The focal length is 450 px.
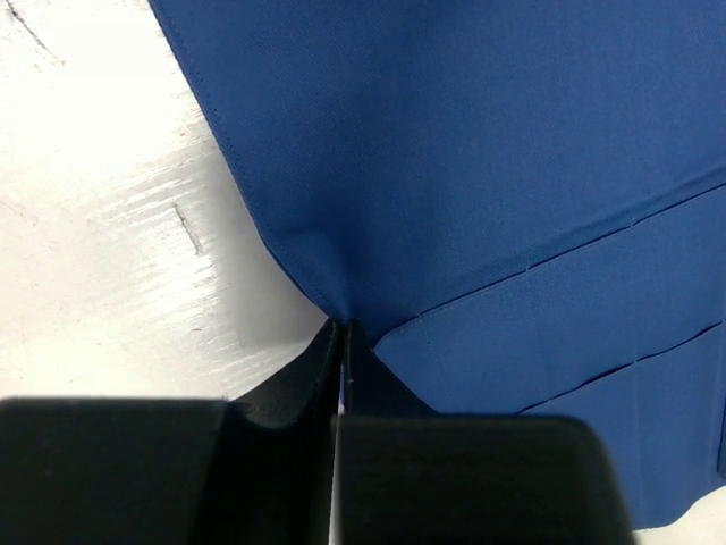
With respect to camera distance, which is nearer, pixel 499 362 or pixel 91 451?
pixel 91 451

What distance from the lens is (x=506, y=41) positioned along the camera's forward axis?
0.12 m

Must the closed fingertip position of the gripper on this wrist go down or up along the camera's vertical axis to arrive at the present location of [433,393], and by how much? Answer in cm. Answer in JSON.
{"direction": "down", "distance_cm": 2.8}

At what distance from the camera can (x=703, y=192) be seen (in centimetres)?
15.7

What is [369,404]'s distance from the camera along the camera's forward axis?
0.08 meters

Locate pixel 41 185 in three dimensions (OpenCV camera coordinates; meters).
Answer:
(-0.083, -0.023, 0.114)

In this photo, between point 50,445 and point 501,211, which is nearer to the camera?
point 50,445

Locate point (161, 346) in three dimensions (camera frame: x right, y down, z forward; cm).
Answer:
(-6.4, 2.3, 14.2)

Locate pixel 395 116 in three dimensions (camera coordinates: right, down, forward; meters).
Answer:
(0.009, -0.044, 0.123)

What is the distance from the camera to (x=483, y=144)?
131 millimetres

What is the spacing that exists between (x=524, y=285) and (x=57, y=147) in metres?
0.15

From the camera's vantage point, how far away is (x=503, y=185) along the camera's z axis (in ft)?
0.45

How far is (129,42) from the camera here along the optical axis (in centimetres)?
10.4

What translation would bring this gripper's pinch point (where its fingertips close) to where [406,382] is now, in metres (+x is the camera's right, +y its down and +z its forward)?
(0.023, 0.022, 0.017)

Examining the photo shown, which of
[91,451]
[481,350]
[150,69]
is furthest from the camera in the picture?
[481,350]

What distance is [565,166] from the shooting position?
0.14 metres

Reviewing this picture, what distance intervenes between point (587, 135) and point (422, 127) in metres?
0.05

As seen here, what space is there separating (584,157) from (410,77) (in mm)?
63

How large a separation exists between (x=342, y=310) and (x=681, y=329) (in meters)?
0.15

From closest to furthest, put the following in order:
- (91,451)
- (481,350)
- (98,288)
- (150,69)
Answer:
1. (91,451)
2. (150,69)
3. (98,288)
4. (481,350)

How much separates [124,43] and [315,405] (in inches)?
3.74

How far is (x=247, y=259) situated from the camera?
135 millimetres

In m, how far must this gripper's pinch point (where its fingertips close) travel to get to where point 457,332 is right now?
0.04

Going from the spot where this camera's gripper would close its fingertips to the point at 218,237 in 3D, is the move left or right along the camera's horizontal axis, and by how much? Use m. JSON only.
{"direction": "left", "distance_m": 0.036}

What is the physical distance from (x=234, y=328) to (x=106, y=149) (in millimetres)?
64

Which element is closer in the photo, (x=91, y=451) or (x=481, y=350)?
(x=91, y=451)

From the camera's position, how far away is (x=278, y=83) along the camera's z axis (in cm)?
11.3
